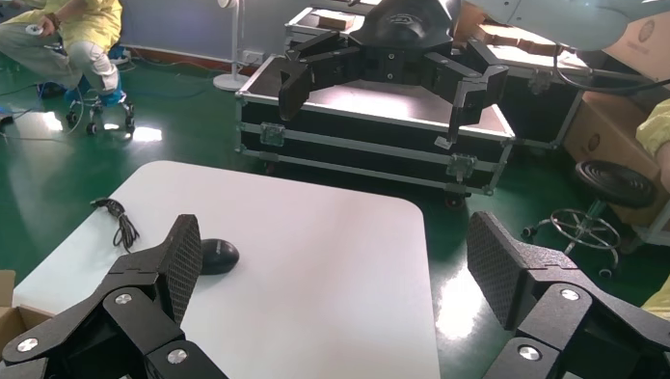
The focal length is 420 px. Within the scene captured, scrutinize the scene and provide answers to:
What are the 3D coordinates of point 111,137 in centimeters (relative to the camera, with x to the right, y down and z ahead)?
(-126.4, -29.5, 229.2)

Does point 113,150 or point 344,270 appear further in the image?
point 113,150

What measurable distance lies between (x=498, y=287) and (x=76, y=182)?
7.116ft

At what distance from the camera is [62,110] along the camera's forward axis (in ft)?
8.22

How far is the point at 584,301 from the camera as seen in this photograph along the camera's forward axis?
10.3cm

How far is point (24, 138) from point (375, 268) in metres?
2.34

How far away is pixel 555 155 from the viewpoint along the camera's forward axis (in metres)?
2.72

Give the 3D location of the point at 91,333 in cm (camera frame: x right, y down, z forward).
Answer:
(-6.0, 3.5, 9.7)

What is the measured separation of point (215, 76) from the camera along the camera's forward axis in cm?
336.6

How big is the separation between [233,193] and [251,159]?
152.3 centimetres

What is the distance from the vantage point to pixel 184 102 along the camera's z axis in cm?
285.3

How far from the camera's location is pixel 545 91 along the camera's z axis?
254.2 centimetres

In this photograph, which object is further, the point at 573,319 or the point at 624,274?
the point at 624,274

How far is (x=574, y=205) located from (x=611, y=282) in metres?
0.55

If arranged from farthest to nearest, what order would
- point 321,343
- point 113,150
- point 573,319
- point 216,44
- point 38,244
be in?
point 216,44
point 113,150
point 38,244
point 321,343
point 573,319

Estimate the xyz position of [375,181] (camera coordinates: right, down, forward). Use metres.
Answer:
(0.200, -0.037, 2.149)

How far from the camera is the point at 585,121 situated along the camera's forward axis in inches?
97.70

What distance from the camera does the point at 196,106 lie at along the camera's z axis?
2.81 metres

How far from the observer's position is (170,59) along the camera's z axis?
3577 mm

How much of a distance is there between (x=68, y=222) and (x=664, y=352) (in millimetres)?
1960

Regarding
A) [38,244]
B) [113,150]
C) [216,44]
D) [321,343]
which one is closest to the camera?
[321,343]

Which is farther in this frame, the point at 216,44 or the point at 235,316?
the point at 216,44

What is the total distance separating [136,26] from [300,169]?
92.88 inches
